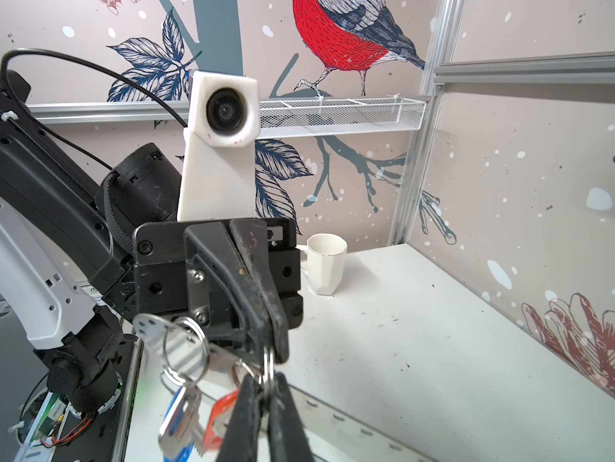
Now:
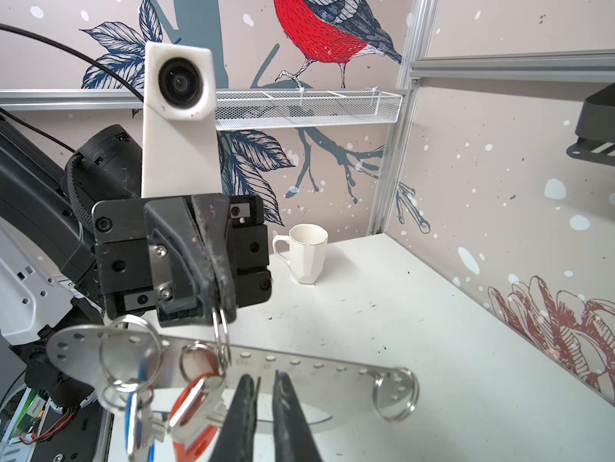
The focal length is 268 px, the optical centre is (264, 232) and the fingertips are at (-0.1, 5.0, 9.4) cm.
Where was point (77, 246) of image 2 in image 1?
[107, 259]
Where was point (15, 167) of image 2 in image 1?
[53, 181]
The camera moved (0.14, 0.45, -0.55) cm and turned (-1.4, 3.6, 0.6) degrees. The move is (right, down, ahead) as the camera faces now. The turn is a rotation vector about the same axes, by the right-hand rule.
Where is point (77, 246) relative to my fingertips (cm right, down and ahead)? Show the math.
In image 1: (107, 259)
Lens distortion: small
With the camera's turn undone = (107, 259) rotated by (1.4, -3.6, -0.6) degrees = (84, 255)
Disparity in y = 255 − 246 = 9 px, too small to triangulate
Depth by eye ≈ 23.0 cm
Right of the camera ≈ -16.2 cm
Down from the camera ≈ 1.1 cm
From the fingertips = (right, down, depth) − fingertips = (-16.2, 1.1, 23.0) − (-0.1, 5.0, 9.4) = (-16.1, -3.9, 13.6) cm
Would the fingertips close on that exact spot? no
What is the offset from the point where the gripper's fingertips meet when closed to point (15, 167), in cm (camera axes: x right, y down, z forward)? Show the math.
In image 1: (53, 181)
Lens distortion: small
With the camera's turn undone = (53, 181) rotated by (1.4, -3.6, -0.6) degrees = (22, 174)
Disparity in x = 22 − 15 = 7 px, too small to triangulate
Depth by eye ≈ 22.2 cm
Right of the camera ≈ -20.7 cm
Down from the camera ≈ -5.1 cm
From the fingertips = (right, down, depth) − fingertips = (-20.7, -5.1, 22.2) − (-0.1, 5.0, 9.4) = (-20.6, -10.1, 12.8) cm
Would the fingertips close on that exact spot? no
